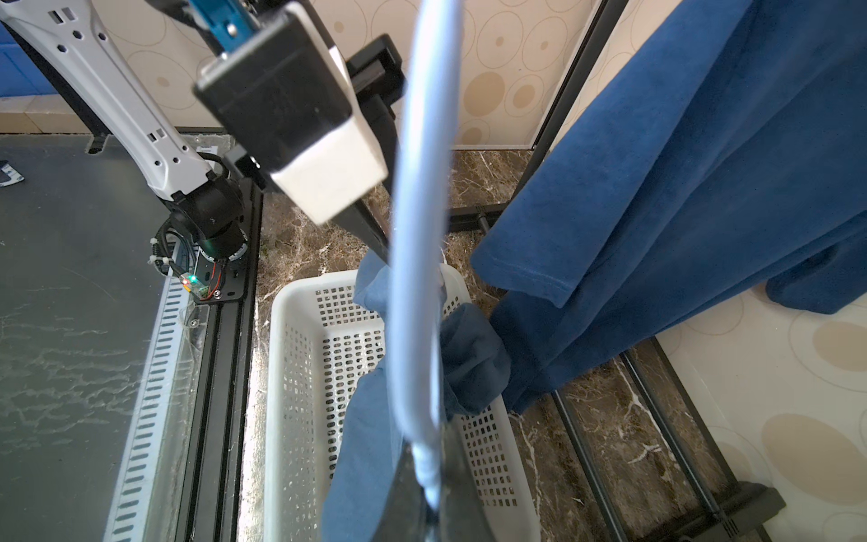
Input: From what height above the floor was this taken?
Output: 0.484 m.
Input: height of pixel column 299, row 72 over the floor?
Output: 0.435 m.
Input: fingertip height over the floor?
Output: 0.378 m.
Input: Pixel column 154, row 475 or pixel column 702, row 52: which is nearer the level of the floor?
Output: Pixel column 154, row 475.
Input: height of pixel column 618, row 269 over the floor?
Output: 0.316 m.
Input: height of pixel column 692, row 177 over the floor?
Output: 0.390 m.
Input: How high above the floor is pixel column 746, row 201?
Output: 0.354 m.
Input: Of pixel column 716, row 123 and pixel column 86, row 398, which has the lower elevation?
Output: Pixel column 86, row 398.
